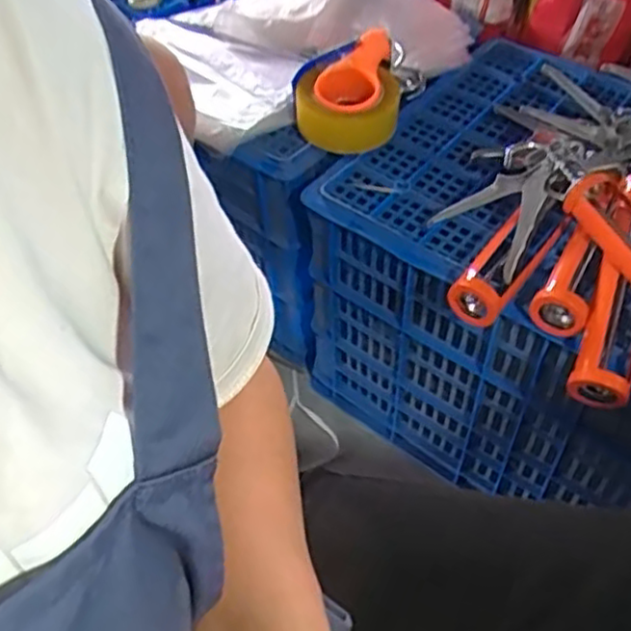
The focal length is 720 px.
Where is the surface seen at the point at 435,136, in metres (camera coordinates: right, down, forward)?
(0.158, -0.235, 0.930)

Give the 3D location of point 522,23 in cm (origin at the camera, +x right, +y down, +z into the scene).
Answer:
(33.0, -46.6, 112.5)

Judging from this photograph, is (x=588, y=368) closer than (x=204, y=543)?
No

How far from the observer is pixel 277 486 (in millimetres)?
342

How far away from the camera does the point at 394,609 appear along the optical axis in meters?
0.486

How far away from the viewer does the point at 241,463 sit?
1.126 ft

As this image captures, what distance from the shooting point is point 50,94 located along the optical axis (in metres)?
0.201

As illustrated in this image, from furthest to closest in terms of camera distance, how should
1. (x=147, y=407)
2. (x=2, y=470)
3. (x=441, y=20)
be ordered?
(x=441, y=20) > (x=147, y=407) > (x=2, y=470)

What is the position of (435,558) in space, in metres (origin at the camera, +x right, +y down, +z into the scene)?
(0.080, 0.161, 0.478)

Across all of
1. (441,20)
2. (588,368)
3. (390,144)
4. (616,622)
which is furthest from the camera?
(441,20)

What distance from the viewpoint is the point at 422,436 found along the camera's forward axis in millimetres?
1039

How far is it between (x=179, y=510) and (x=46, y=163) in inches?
4.93

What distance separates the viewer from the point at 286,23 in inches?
42.19

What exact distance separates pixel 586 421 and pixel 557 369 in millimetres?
80

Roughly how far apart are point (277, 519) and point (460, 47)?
905mm

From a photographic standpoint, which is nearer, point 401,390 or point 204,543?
point 204,543

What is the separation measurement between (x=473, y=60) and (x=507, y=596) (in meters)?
0.813

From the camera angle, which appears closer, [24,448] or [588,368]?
[24,448]

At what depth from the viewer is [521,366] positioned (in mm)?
790

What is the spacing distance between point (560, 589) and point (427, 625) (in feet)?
0.300

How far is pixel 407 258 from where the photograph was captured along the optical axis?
777mm

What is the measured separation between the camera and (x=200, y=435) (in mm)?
246

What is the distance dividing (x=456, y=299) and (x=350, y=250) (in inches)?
7.23
